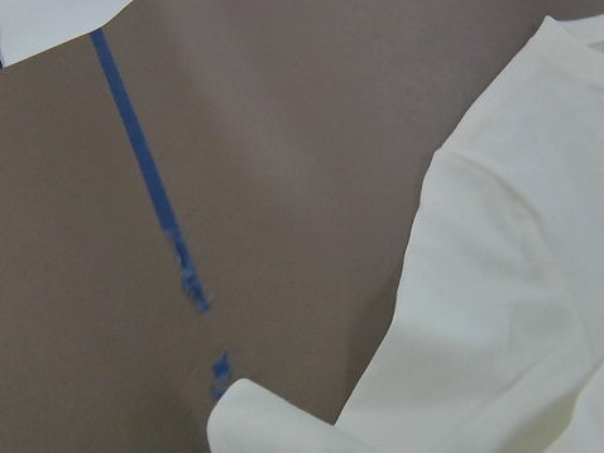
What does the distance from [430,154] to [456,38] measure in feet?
0.327

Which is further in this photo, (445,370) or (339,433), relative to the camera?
(445,370)

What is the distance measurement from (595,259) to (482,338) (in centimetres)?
7.8

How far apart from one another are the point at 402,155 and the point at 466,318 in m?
0.113

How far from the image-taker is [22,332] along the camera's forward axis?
1.144ft

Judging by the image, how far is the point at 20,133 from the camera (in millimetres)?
425

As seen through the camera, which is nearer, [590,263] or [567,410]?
[567,410]

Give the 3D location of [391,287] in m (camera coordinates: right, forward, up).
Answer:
(0.050, 0.325, -0.034)

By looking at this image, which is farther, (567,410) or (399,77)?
(399,77)

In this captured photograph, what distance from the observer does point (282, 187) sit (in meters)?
0.368

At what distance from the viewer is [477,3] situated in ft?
1.370

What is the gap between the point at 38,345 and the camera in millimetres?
343

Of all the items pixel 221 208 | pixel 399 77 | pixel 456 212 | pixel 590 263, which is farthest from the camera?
pixel 399 77

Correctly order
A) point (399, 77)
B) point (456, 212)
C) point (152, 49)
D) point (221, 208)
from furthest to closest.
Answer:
1. point (152, 49)
2. point (399, 77)
3. point (221, 208)
4. point (456, 212)

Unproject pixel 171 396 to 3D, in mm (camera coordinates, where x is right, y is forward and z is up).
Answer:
(-69, 316, -91)

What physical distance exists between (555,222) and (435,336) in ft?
0.317

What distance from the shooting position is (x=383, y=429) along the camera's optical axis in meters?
0.289

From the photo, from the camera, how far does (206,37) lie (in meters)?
0.442

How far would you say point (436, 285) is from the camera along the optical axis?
0.317 metres

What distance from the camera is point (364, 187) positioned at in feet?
1.176

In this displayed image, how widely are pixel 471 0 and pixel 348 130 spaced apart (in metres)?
0.142

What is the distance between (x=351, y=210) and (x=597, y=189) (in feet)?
0.466

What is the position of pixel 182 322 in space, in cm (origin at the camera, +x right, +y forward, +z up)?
(-6.7, 33.5, -5.4)
